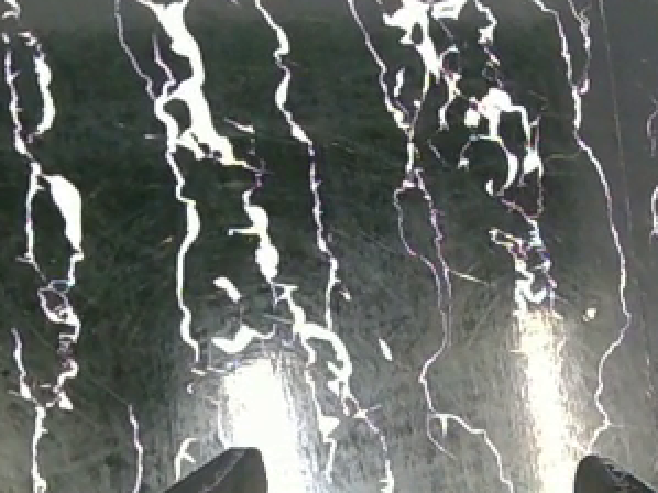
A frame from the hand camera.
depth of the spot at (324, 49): 36.2 centimetres.
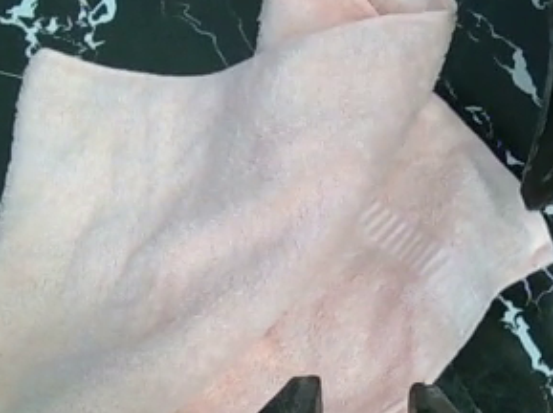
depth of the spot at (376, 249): 37.0 centimetres.
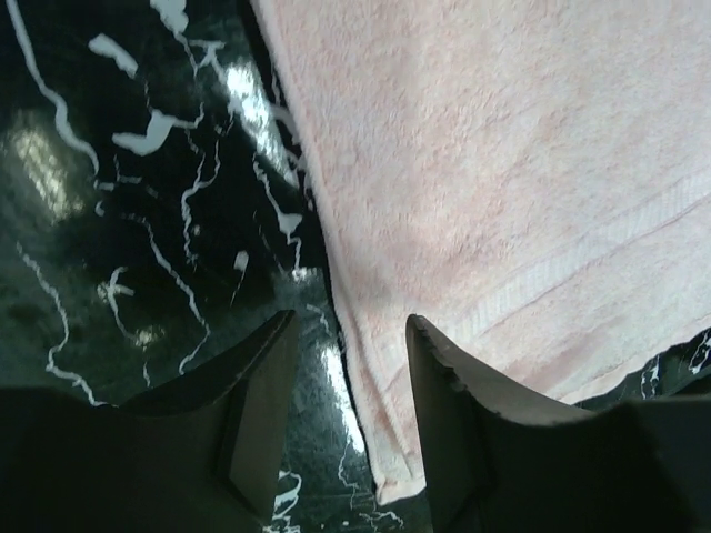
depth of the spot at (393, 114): 14.8 centimetres.
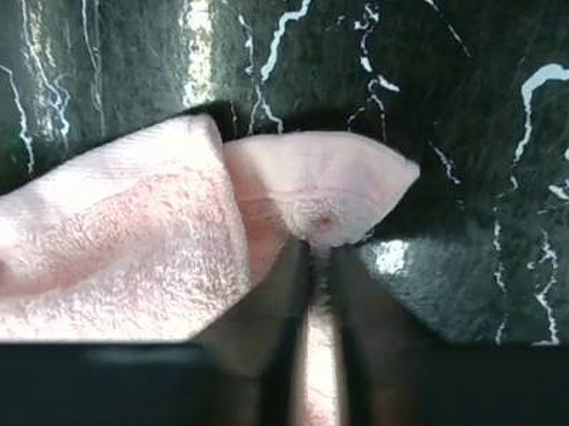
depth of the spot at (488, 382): 3.3 centimetres.
